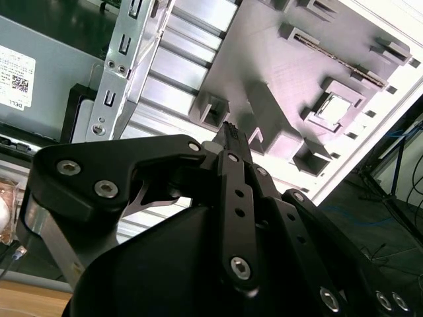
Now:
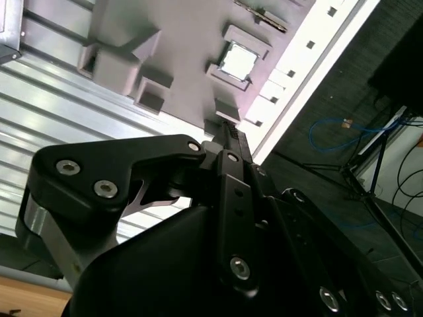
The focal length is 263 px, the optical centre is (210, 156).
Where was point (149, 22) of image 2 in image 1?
[257, 77]
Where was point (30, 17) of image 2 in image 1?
[152, 75]
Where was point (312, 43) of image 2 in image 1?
[395, 89]
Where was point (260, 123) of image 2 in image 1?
[338, 156]
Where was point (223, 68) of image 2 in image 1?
[319, 115]
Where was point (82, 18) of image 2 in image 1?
[198, 75]
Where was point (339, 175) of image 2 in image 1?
[356, 176]
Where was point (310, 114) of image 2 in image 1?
hidden
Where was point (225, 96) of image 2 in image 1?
[313, 135]
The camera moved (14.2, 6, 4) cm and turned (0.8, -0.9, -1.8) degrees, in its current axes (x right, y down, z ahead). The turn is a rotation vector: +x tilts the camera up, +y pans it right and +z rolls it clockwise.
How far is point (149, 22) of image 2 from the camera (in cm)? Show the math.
Same point in image 1: (257, 77)
Lens distortion: small
Without the rotation = (257, 77) rotated by (-0.8, 0.9, 1.8) degrees = (263, 82)
Disparity in x = 263 - 149 = 114 px
Pixels from centre = 263 - 210 = 53 px
Depth = (focal length × move right - pixels from centre × move ahead) / disparity = (263 × 14.2 - 53 × 4) / 114 = (3734.6 - 212) / 114 = 3522.6 / 114 = 30.9 cm
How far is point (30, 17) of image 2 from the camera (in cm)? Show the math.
Same point in image 1: (152, 75)
Lens distortion: small
Without the rotation = (152, 75) rotated by (-0.8, 0.9, 1.8) degrees = (159, 78)
Disparity in x = 159 - 30 = 129 px
Pixels from centre = 159 - 210 = -51 px
Depth = (focal length × move right - pixels from centre × move ahead) / disparity = (263 × 14.2 - (-51) × 4) / 129 = (3734.6 - (-204)) / 129 = 3938.6 / 129 = 30.5 cm
